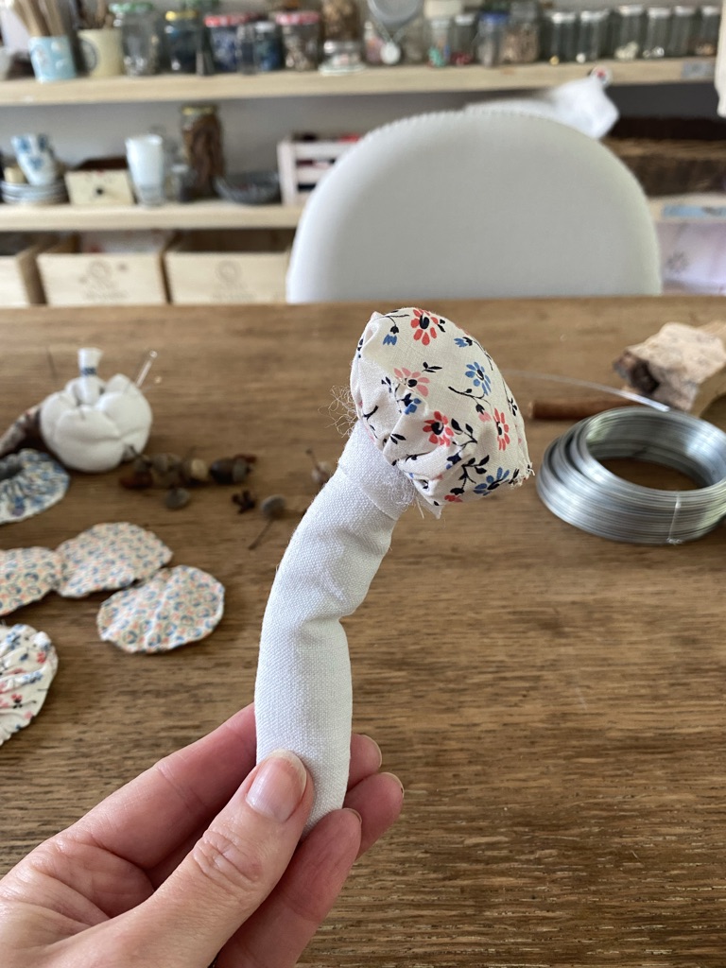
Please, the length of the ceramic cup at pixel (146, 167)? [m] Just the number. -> 0.11
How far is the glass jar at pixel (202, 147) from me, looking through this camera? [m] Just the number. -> 1.85
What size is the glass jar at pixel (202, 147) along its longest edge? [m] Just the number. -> 0.16
